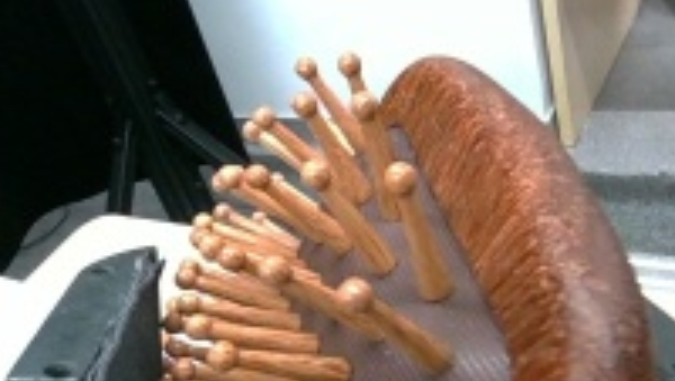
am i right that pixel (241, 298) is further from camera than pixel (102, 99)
no
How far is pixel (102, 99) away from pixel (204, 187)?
0.28 m
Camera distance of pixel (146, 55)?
1.47 m
